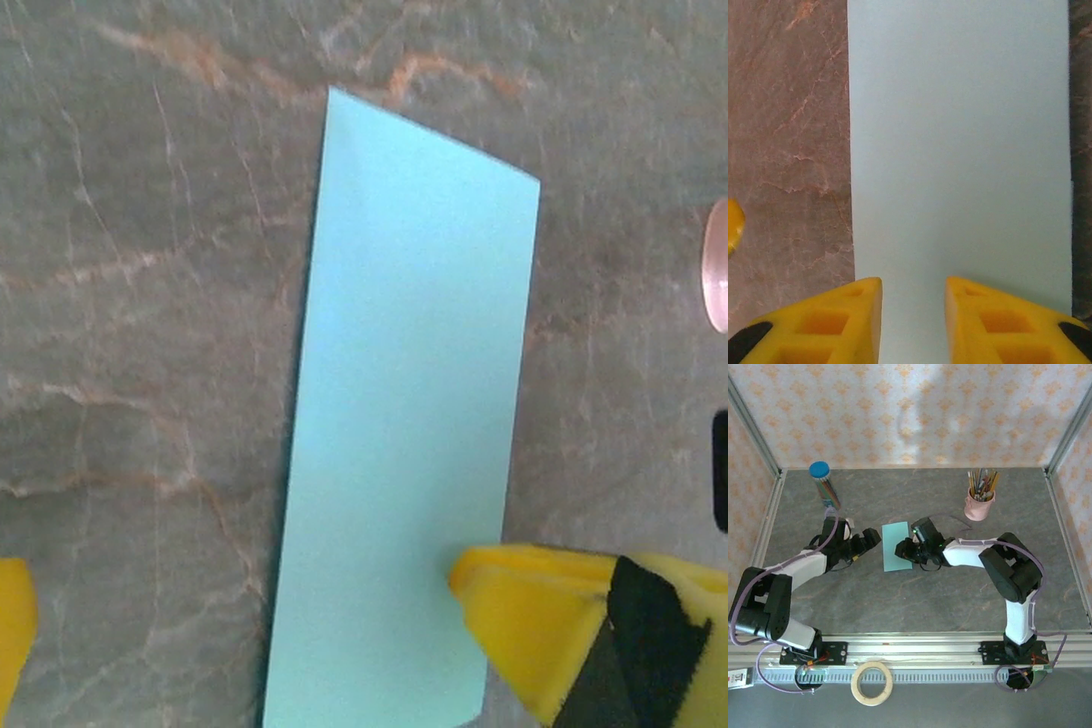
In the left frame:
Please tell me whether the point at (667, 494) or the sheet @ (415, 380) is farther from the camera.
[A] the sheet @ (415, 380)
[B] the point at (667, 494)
[B]

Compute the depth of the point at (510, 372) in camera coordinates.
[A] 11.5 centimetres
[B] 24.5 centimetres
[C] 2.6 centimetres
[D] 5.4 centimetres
[B]

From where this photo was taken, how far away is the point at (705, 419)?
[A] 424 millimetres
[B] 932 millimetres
[A]

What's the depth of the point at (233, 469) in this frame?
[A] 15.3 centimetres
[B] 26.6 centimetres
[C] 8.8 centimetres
[A]

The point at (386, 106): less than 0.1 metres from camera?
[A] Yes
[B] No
[B]

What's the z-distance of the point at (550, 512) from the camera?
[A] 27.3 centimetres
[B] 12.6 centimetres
[A]

